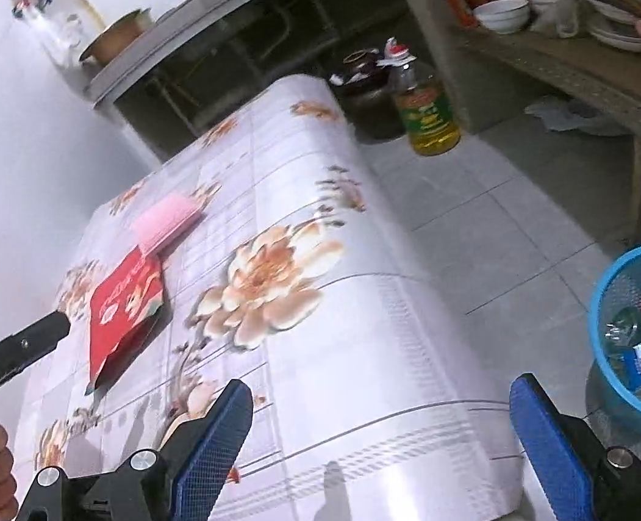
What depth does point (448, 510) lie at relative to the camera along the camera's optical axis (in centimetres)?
11.9

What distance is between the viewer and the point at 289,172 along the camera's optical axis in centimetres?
36.8

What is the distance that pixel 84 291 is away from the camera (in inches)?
20.82

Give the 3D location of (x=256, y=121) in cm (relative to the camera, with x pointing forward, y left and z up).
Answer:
(57.3, 10.8, 22.4)

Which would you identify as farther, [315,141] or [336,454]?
[315,141]

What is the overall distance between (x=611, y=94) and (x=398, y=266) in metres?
0.46

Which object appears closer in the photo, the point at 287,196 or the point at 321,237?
the point at 321,237

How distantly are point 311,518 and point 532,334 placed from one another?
0.60 m

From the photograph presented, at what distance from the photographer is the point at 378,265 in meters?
0.24

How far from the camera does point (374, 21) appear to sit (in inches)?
49.66

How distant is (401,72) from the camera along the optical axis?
94.5 cm

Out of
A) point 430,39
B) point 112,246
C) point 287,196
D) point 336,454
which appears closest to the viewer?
point 336,454

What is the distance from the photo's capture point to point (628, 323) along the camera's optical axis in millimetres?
330

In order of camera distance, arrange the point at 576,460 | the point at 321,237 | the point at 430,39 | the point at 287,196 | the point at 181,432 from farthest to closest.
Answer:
1. the point at 430,39
2. the point at 287,196
3. the point at 321,237
4. the point at 181,432
5. the point at 576,460

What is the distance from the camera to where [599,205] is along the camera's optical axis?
0.67 metres

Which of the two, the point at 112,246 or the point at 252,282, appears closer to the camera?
the point at 252,282

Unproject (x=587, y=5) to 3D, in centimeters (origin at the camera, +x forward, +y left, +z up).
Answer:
(44.6, -46.8, 50.2)

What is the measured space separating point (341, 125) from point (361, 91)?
75.1 cm

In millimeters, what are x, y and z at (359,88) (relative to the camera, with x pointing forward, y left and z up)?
(1131, -111, 564)

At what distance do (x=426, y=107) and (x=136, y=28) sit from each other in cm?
102.5

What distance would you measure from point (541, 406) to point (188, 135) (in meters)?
1.71

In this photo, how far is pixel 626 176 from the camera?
667mm

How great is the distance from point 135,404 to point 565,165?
1009 mm
